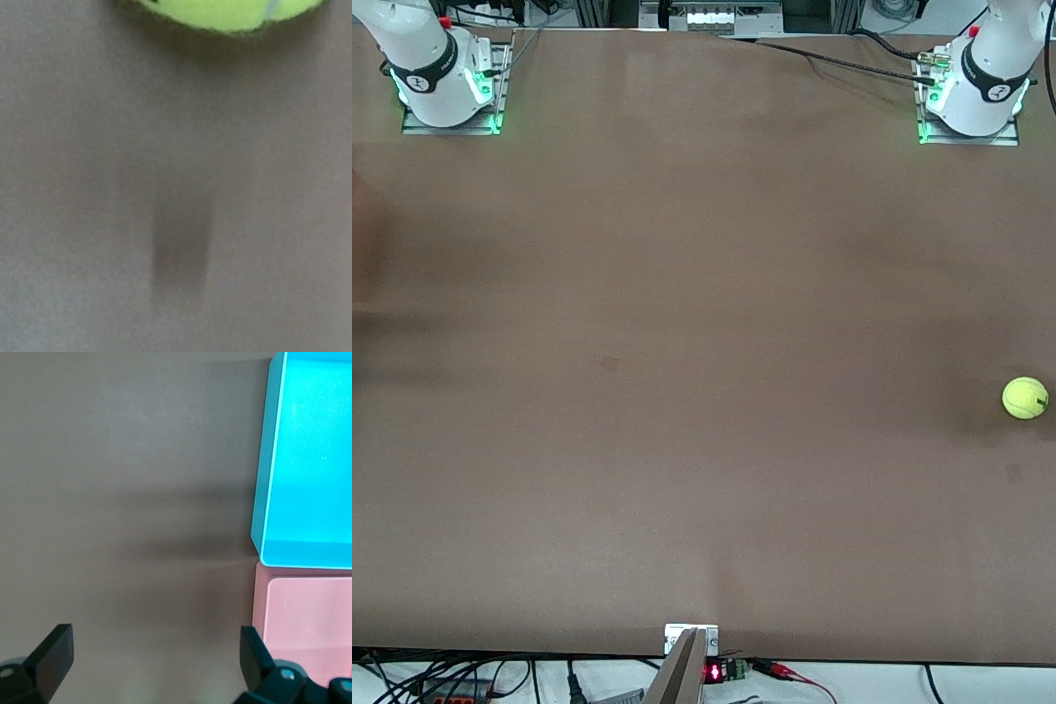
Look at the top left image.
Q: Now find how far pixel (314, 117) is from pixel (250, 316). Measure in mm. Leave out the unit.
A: 63
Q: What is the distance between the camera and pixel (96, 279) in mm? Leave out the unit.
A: 189
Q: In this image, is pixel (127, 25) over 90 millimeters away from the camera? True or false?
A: True.
